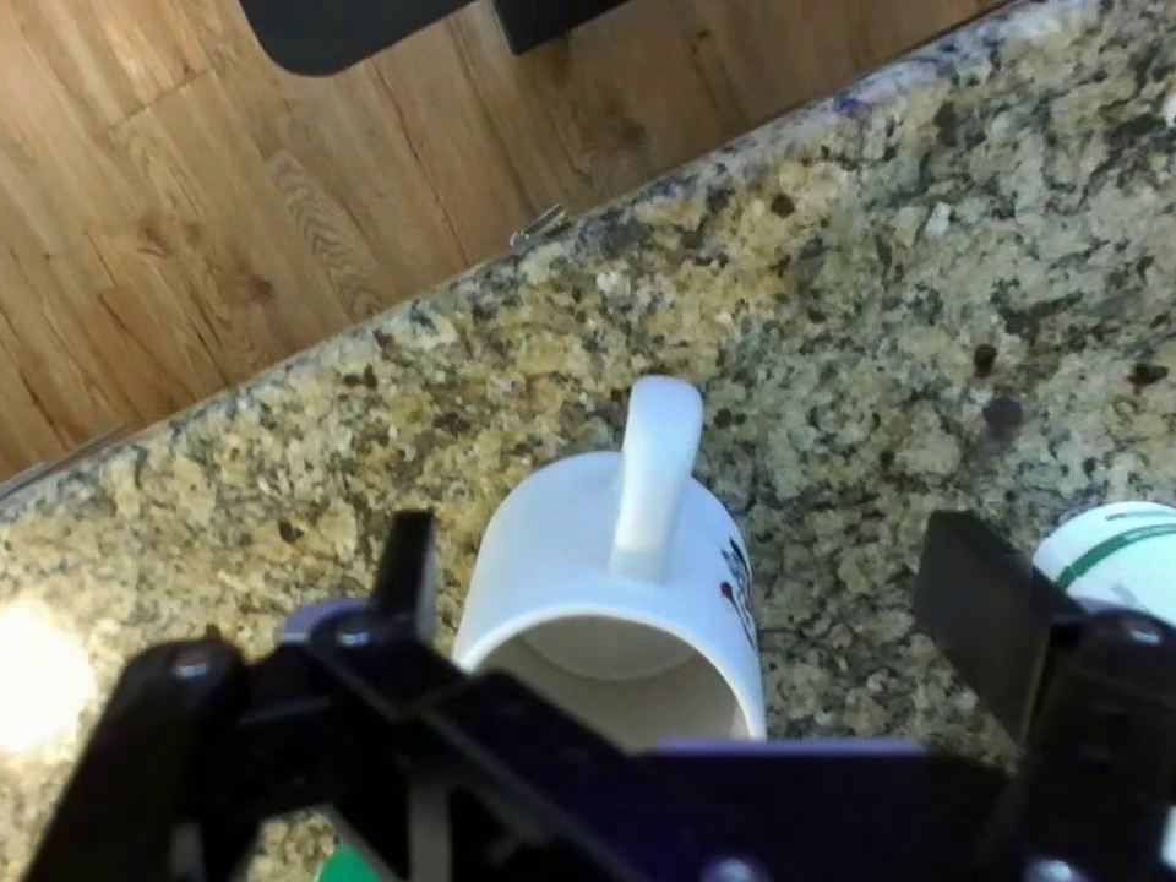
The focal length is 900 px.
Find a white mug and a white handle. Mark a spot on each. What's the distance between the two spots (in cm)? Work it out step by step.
White mug: at (643, 592), depth ≈ 23.1 cm
White handle: at (660, 445), depth ≈ 23.2 cm
Gap across the image ≈ 3.8 cm
Depth gap = 23.2 - 23.1 = 0.1 cm
Total distance = sqrt(gap across the image^2 + depth gap^2) = sqrt(3.8^2 + 0.1^2) = 3.8 cm
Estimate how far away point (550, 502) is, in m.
0.28
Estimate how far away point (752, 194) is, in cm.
28.8
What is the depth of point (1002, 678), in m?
0.14
